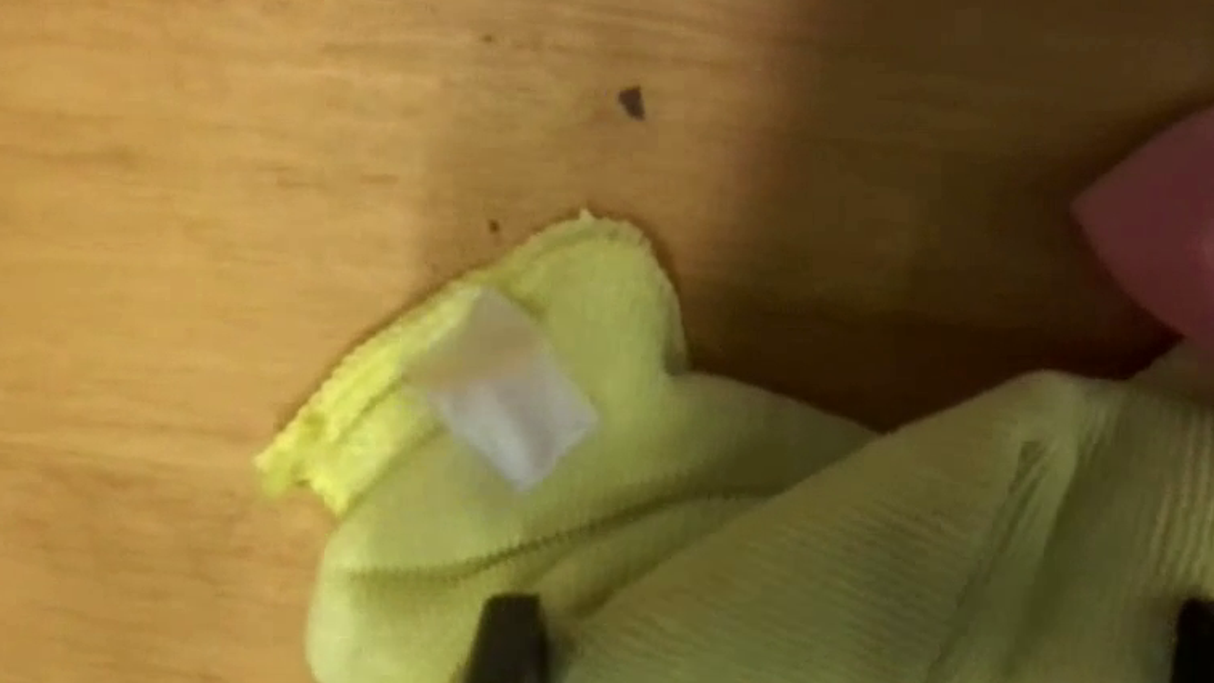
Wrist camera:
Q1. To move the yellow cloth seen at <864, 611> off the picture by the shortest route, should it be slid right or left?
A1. right

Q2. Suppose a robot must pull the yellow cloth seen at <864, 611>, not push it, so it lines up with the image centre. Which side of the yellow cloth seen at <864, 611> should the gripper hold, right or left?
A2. left

